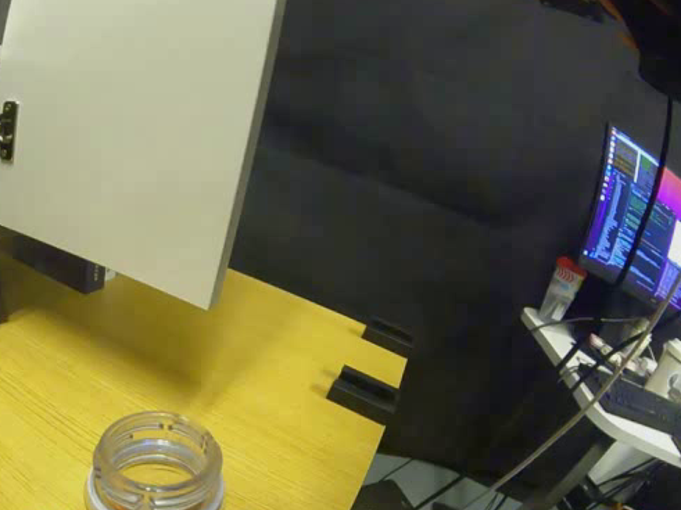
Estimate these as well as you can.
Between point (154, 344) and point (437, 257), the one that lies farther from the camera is point (437, 257).
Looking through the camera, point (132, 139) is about 23.1 centimetres away.
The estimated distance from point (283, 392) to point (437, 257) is 67.8 centimetres.
